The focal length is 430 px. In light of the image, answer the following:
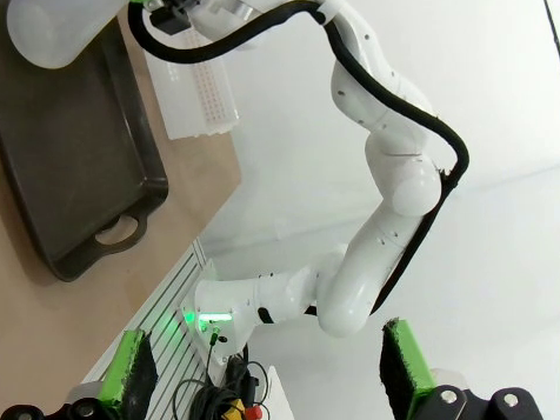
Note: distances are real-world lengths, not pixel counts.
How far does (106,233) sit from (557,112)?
170.7cm

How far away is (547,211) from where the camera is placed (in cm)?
161.8

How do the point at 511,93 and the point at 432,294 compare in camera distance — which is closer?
the point at 511,93

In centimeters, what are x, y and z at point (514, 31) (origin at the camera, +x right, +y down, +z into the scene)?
(91.6, -68.2, 137.4)

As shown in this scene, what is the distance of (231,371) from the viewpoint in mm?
1140

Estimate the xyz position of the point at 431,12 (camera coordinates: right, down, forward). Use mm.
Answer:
(578, -738, 1420)

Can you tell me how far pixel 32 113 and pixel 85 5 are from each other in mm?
128

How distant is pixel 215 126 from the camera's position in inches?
30.16

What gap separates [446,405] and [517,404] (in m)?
0.020

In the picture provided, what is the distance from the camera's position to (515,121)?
4.969ft

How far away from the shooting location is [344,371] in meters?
2.058

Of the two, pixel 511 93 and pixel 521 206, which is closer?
pixel 511 93

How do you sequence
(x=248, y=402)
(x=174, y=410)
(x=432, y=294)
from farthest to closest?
(x=432, y=294)
(x=248, y=402)
(x=174, y=410)

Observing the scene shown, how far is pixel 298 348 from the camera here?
6.701 ft

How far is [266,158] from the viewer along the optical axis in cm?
182.3

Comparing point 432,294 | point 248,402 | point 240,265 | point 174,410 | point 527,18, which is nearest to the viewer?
point 174,410

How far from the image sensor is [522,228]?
1672mm

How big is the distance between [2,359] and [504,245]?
1882 mm

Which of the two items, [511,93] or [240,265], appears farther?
[240,265]

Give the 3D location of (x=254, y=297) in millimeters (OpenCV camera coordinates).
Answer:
(-58, 204, 986)

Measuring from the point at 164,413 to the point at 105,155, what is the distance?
55.3 centimetres

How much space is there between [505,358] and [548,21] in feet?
5.359

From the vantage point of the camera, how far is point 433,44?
4.835 feet
